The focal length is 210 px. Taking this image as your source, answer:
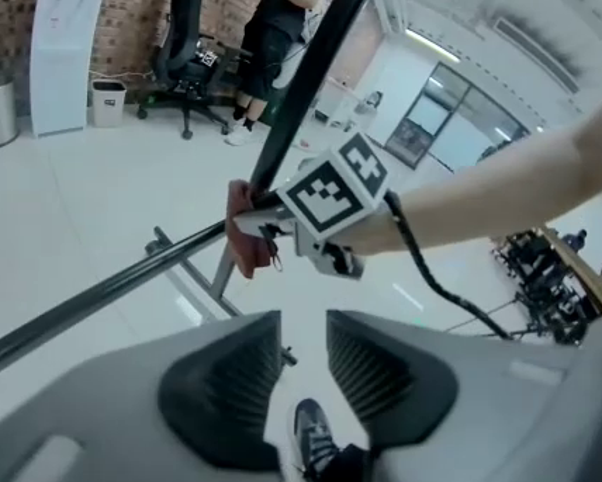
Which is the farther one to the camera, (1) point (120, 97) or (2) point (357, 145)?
(1) point (120, 97)

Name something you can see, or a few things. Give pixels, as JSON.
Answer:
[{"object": "water dispenser", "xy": [71, 34]}]

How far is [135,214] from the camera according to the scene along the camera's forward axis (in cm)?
64.6

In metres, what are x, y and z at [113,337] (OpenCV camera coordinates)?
(-0.455, 0.257, 0.408)

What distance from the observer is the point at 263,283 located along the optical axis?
739 mm

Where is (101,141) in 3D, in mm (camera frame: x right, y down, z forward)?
(-995, -461, 740)

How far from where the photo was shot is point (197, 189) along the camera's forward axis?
889 mm

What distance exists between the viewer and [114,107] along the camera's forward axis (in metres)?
0.765

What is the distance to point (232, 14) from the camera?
106.6cm

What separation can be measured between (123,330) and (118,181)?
0.601 meters

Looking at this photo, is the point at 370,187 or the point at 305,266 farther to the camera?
the point at 305,266

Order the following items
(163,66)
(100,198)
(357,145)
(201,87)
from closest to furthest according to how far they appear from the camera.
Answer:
(357,145) → (100,198) → (163,66) → (201,87)

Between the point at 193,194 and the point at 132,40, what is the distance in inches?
46.54

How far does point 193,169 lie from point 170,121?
0.567m

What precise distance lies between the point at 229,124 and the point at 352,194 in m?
1.589

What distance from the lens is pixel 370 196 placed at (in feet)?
0.562

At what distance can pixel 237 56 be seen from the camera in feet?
3.077

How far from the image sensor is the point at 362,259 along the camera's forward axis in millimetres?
267
